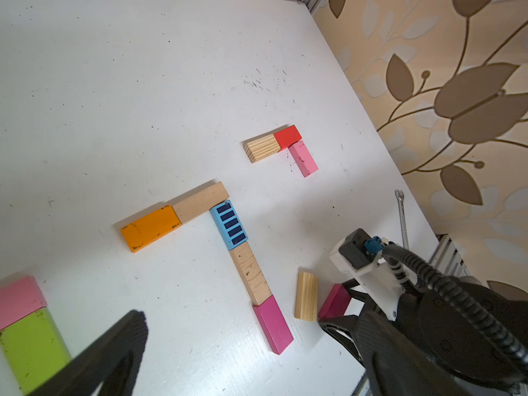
From the image, the width of the magenta end block at pixel (272, 324) is estimated at 3.0 centimetres.
The magenta end block at pixel (272, 324) is at a depth of 27.9 centimetres.
